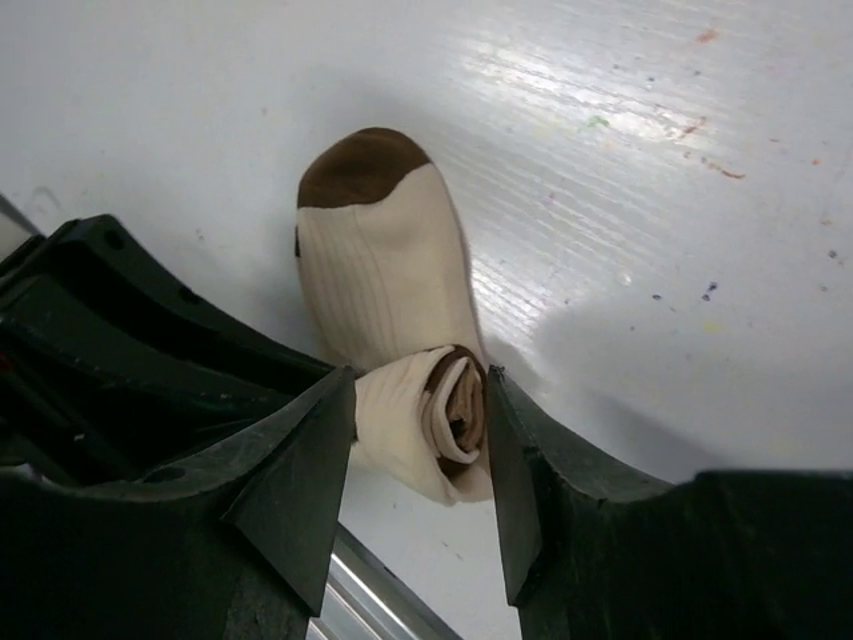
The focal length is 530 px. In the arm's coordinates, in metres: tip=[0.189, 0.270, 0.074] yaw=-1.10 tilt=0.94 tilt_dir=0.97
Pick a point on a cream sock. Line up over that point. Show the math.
Cream sock: at (380, 256)
Going straight down, the gripper lands at: (517, 352)
Error right in the picture ≈ -0.060 m
Error up in the picture ≈ 0.037 m
Picture right, in the arm's axes = (cos(yaw), sin(yaw)) = (cos(-1.10), sin(-1.10)) = (0.454, -0.891)
Picture up, in the arm's axes = (-sin(yaw), cos(yaw)) = (0.891, 0.454)
Move = error right · picture right + error up · picture up = -0.060 · (0.454, -0.891) + 0.037 · (0.891, 0.454) = (0.006, 0.070) m
Target = tip + move = (0.189, 0.270) + (0.006, 0.070) = (0.195, 0.340) m
Length of the move = √(0.006² + 0.070²) = 0.070 m
Lined up before the move (within 0.02 m)? 0.070 ≥ 0.02, so no
